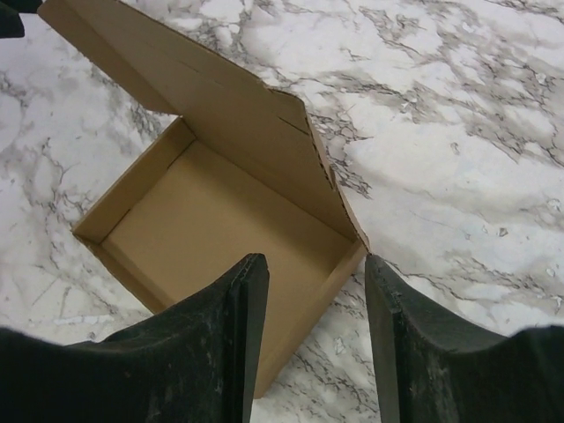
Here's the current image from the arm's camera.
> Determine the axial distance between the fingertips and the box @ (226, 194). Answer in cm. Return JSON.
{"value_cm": 14.3}
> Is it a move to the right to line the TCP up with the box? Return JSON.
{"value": false}
